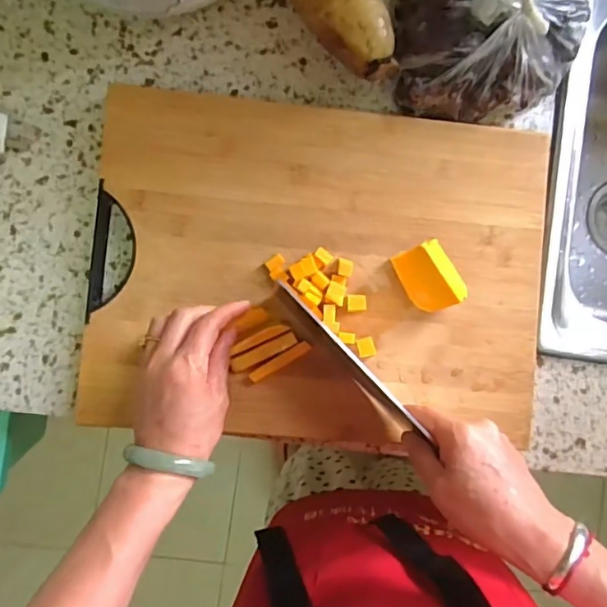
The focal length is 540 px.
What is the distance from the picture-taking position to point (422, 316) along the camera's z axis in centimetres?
48.4

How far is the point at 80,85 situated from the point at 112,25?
6.2 centimetres

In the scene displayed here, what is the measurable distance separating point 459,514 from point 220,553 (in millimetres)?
1028

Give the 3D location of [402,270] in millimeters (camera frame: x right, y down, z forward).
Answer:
(87, -29, 467)

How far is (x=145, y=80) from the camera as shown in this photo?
504mm

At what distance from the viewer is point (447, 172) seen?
0.485 m

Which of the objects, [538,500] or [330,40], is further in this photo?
[330,40]

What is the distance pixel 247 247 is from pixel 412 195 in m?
0.155

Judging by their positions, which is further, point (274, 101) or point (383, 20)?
point (274, 101)

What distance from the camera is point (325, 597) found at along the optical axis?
1.477ft

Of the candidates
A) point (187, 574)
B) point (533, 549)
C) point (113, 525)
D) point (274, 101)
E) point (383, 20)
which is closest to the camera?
point (533, 549)

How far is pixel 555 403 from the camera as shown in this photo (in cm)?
50.5

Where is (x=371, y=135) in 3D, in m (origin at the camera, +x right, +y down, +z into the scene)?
(0.062, -0.152, 0.482)

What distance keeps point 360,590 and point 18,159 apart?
47.4cm

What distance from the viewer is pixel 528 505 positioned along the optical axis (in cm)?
34.7

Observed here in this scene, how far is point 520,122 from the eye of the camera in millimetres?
509

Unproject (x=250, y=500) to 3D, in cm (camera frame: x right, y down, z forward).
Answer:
(-11.8, 45.4, 127.3)

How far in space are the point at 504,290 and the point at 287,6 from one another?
0.334 meters

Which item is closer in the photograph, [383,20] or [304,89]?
[383,20]

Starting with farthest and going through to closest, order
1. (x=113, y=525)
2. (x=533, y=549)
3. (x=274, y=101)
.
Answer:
(x=274, y=101) > (x=113, y=525) > (x=533, y=549)

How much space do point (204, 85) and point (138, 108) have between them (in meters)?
0.068

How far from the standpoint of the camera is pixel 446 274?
45.2 centimetres

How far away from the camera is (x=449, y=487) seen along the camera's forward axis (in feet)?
1.199
